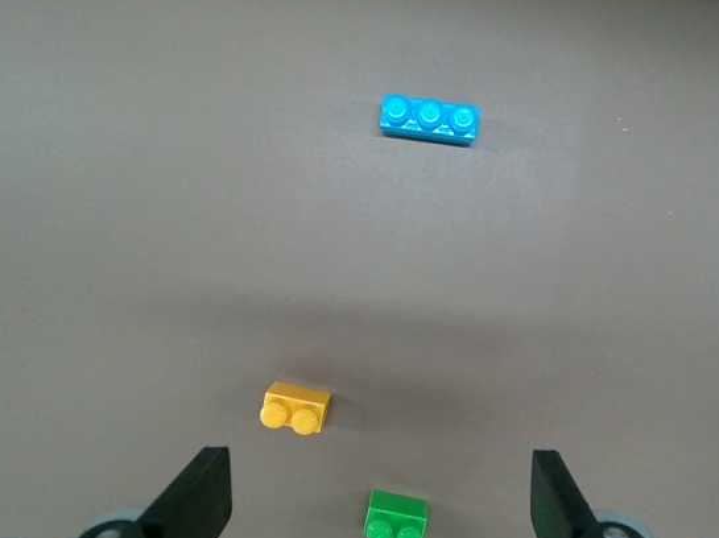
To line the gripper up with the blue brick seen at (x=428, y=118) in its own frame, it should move 2.1 centimetres to the right and 17.5 centimetres up.
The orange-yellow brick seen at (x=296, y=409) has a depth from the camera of 51.8 centimetres.
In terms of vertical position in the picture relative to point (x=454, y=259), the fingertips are further down.
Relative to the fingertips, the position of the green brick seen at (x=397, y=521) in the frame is lower.
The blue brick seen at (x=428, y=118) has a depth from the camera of 48.2 centimetres.
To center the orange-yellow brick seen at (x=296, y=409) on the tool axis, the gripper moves 11.1 centimetres to the left and 11.2 centimetres down.
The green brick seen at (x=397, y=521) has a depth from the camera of 52.9 centimetres.
